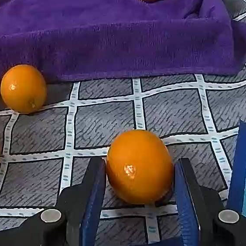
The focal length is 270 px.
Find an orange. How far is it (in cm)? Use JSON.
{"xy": [139, 175], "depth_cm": 10.0}
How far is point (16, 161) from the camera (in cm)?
14.1
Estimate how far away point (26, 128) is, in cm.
15.7
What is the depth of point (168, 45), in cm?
16.9
